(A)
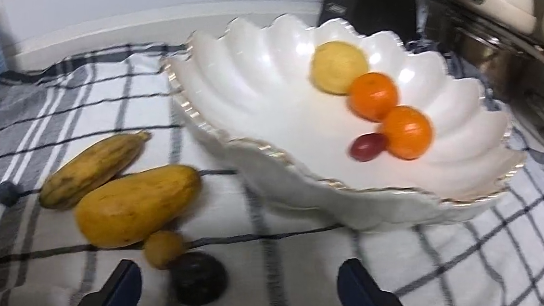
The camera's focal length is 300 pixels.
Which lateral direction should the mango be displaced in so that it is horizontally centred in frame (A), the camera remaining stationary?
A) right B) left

A

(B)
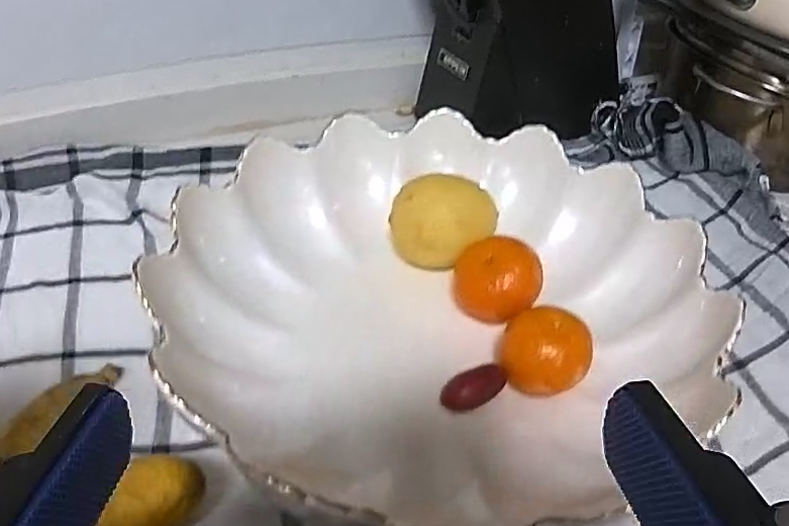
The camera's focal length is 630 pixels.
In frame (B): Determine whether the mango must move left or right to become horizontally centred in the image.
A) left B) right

B

